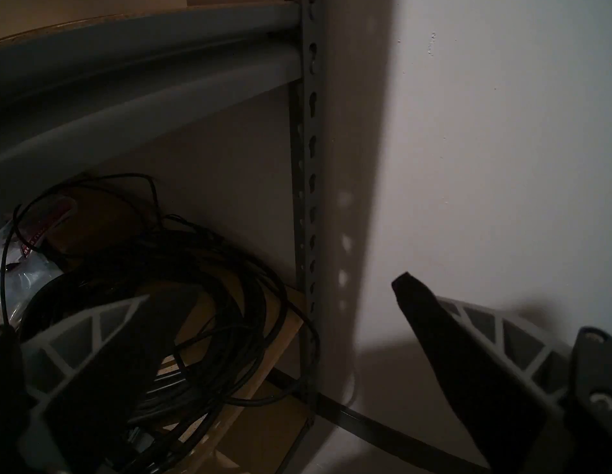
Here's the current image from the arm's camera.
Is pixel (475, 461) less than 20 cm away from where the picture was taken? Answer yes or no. No.
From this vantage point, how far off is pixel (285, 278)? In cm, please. Its depth is about 46.9 cm.
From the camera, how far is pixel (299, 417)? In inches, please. It's 25.6 in away.
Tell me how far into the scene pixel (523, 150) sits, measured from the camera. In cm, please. Looks like 22.3 cm.
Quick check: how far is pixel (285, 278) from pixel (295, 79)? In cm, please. Straight line: 30.7 cm.
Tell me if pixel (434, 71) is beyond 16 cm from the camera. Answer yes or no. Yes.
